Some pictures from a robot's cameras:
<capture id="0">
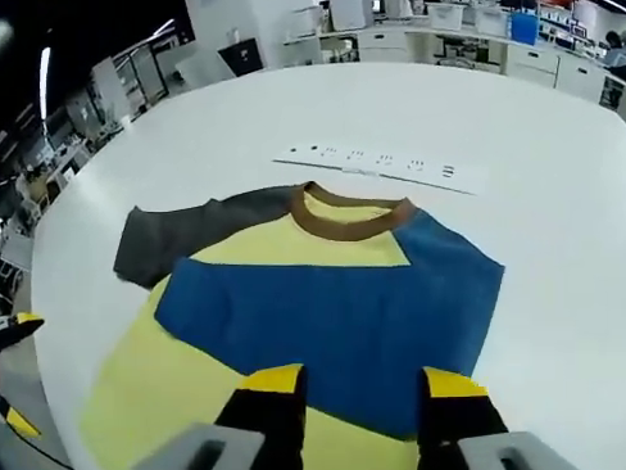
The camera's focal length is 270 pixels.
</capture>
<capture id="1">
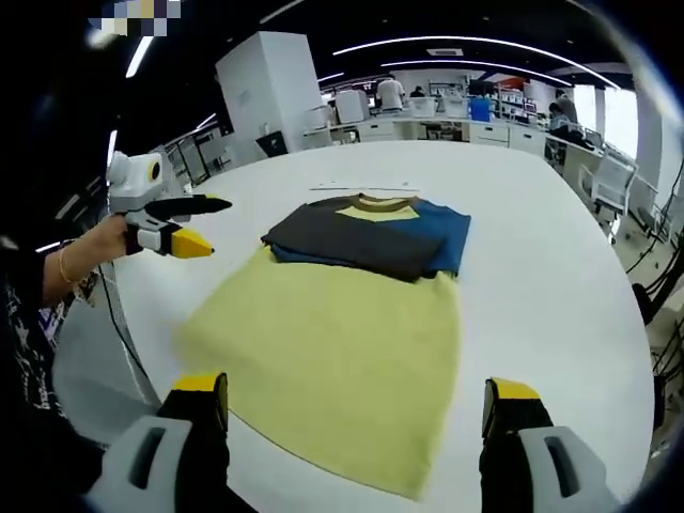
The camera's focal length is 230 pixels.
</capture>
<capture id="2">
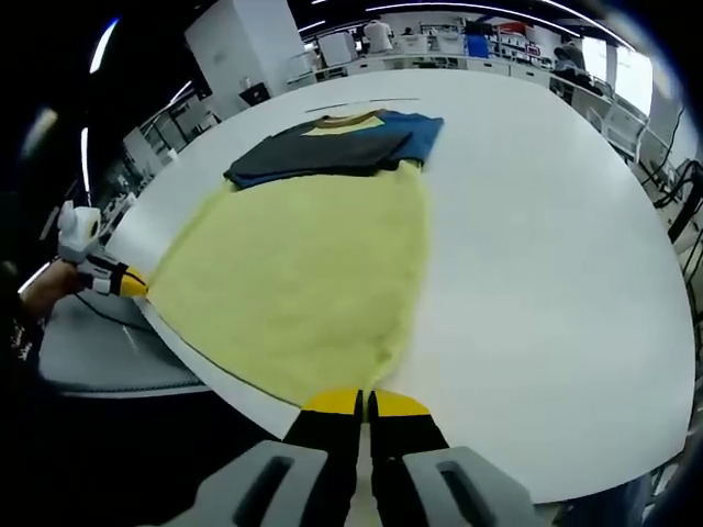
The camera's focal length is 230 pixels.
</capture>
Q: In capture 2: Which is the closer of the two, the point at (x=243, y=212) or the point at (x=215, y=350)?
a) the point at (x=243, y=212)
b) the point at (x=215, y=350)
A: b
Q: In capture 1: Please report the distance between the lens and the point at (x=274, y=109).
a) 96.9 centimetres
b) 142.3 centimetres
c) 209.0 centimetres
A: c
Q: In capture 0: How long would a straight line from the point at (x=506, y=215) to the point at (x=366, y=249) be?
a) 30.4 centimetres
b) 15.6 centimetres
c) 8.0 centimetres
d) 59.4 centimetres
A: b
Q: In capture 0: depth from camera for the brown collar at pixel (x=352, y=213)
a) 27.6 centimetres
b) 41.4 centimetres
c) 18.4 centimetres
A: a
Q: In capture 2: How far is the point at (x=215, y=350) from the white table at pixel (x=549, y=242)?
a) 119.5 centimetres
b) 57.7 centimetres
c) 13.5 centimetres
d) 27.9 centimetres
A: d
